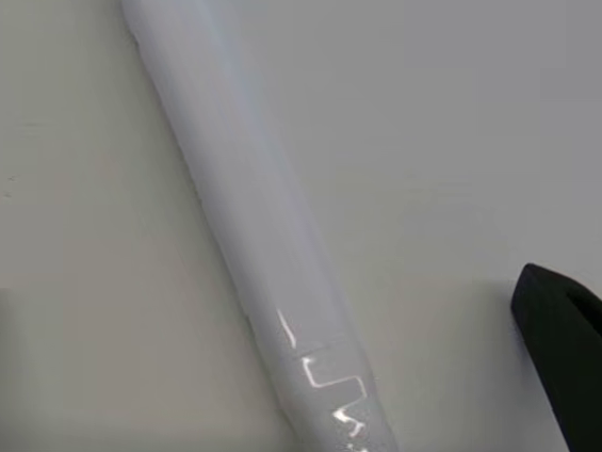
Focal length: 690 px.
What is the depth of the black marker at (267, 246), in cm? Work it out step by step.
True size ≈ 1.9 cm
Edge pixels: (225, 264), (316, 227)
Size in the image = √((316 - 225)² + (264 - 227)²) = 98 px
Distance = focal length · true size / size in the image = 690 · 1.9 / 98 = 13.4 cm
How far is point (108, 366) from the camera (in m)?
0.13
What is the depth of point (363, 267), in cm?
13.8
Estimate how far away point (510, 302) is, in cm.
13.3
